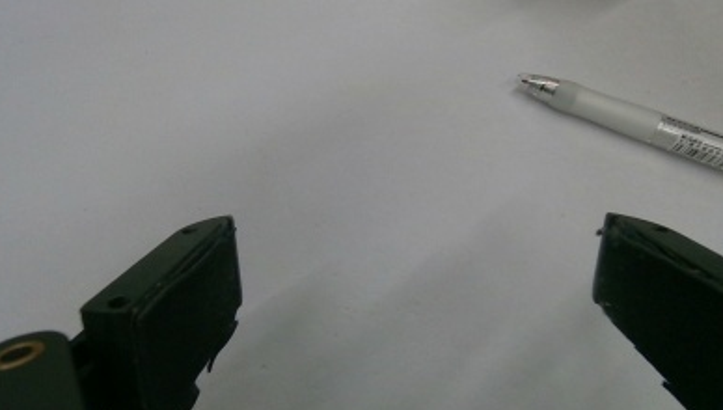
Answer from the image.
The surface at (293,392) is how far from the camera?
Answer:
Roughly 111 millimetres.
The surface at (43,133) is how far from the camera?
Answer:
Roughly 160 millimetres.
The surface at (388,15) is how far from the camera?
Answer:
Roughly 194 millimetres.
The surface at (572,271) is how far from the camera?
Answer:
Roughly 128 millimetres.
